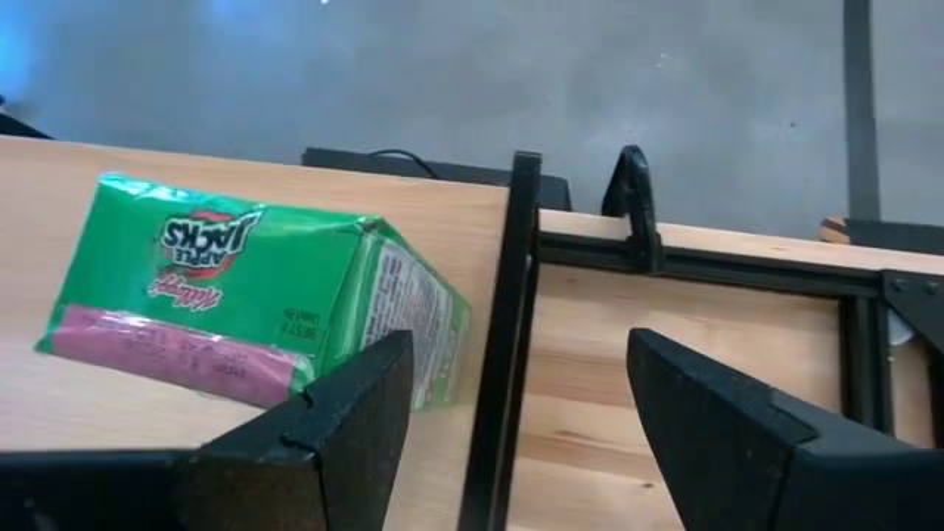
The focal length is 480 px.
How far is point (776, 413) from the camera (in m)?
0.065
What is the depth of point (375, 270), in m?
0.106
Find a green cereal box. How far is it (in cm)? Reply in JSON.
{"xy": [230, 292], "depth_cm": 9.6}
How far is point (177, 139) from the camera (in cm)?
149.5
